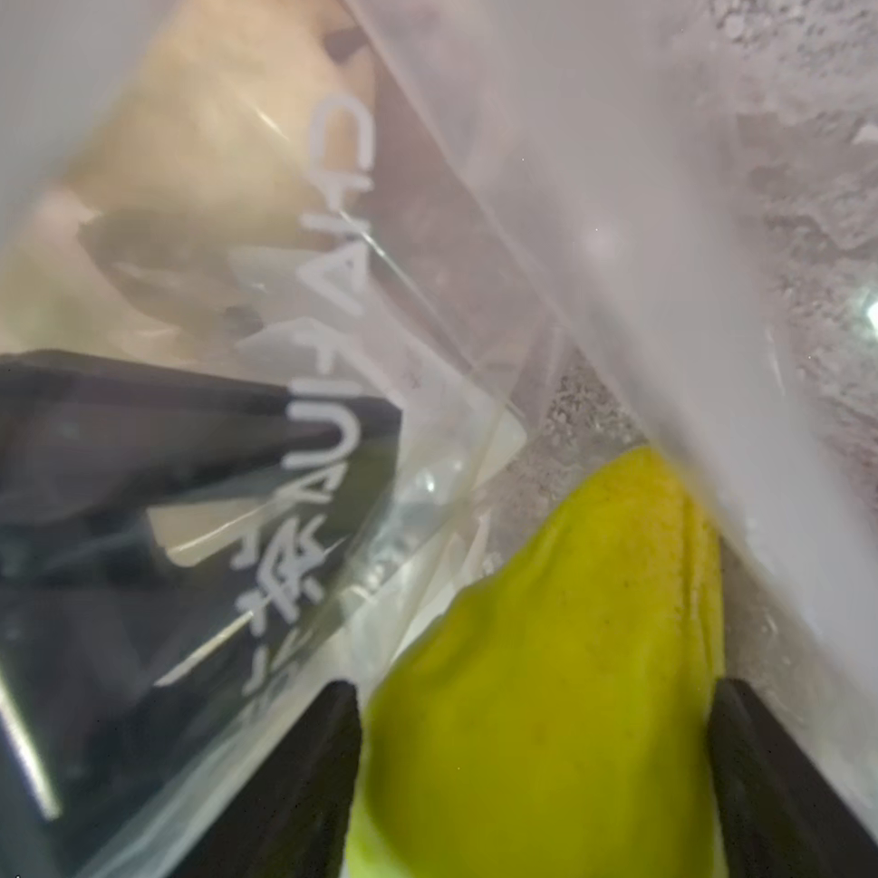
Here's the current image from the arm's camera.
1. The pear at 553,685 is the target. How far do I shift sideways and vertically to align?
0.3 centimeters to the right, 0.8 centimeters up
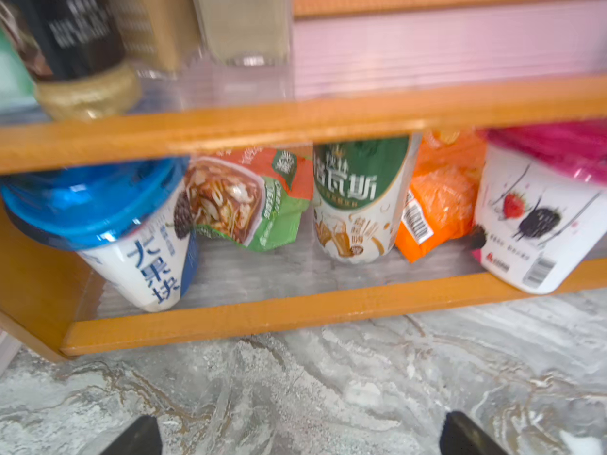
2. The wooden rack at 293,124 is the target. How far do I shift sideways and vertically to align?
0.3 centimeters to the left, 7.0 centimeters up
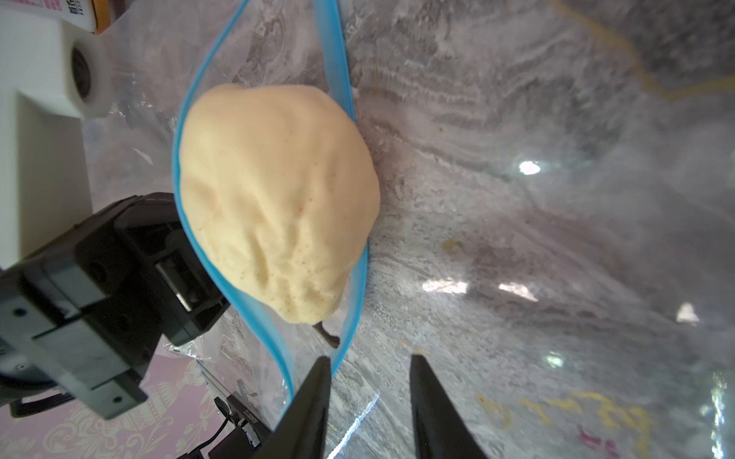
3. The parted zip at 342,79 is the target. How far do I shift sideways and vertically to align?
1.3 centimeters to the left, 9.1 centimeters up
